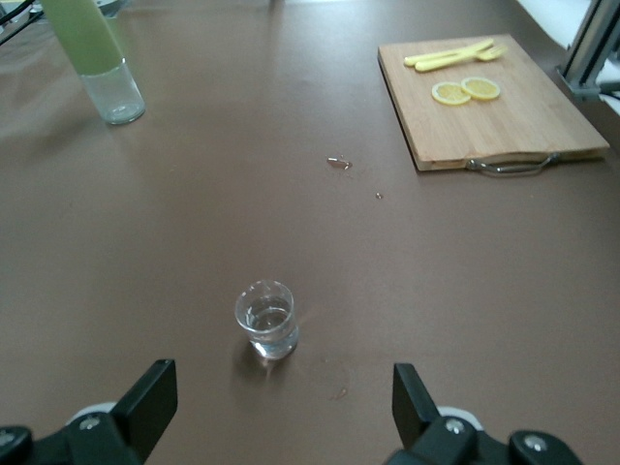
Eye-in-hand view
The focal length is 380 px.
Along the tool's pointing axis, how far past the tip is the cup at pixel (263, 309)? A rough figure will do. 20 centimeters.
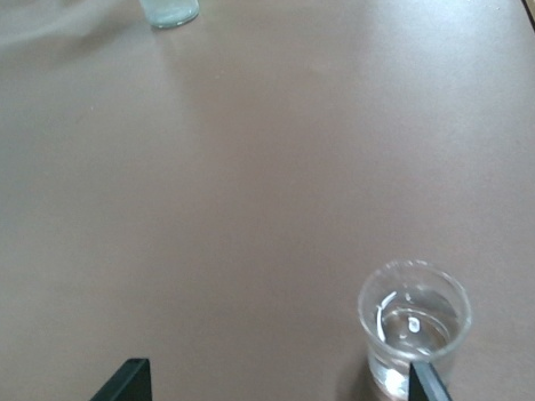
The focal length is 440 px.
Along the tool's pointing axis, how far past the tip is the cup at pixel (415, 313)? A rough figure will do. 7 centimeters.
